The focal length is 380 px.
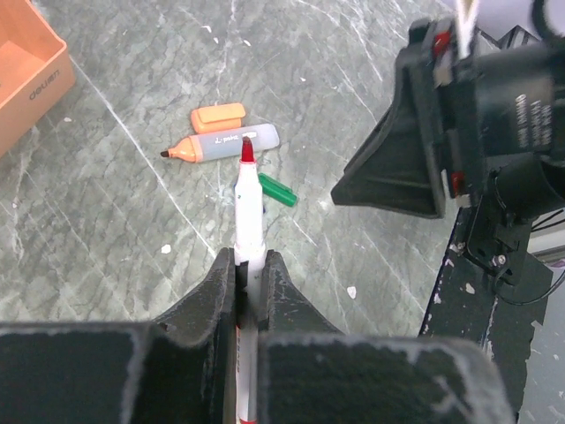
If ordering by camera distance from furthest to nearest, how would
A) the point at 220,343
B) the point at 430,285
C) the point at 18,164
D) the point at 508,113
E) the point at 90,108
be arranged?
the point at 430,285 > the point at 90,108 > the point at 18,164 > the point at 508,113 > the point at 220,343

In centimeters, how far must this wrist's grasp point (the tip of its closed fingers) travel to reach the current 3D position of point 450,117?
12.9

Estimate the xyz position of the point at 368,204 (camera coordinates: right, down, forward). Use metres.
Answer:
(0.059, -0.005, 0.265)

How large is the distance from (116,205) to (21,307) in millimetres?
93

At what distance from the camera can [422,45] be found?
0.190 m

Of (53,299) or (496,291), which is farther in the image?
(496,291)

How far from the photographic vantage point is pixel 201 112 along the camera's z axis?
1.056 feet

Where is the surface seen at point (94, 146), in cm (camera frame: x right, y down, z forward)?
(-14.9, -5.2, 29.8)

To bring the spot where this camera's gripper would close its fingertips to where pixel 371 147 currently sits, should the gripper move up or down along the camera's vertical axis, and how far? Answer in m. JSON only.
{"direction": "up", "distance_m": 0.059}

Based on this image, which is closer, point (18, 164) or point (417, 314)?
point (18, 164)

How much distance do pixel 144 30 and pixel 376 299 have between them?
0.323 meters

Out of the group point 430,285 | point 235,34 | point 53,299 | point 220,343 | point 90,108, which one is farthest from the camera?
point 235,34

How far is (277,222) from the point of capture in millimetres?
329

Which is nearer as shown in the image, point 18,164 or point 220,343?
point 220,343

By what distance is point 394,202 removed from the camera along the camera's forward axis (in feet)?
0.839

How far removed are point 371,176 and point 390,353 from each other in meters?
0.227

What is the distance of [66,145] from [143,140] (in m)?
0.058

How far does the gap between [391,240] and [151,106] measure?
24.9cm

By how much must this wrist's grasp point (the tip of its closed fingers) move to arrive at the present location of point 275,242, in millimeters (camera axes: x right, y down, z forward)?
(5, 7, 173)

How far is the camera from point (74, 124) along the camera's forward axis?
0.298 metres

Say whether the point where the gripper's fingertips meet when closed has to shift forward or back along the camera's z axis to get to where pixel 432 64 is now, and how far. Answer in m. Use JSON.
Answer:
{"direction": "forward", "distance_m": 0.035}

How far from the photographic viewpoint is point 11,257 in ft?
0.829

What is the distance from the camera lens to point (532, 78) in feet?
0.608

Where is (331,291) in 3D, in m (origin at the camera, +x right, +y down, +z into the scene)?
(0.041, 0.067, 0.324)

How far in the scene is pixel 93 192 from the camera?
0.937 ft

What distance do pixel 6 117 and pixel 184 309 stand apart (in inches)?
9.85

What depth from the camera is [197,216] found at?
1.007ft
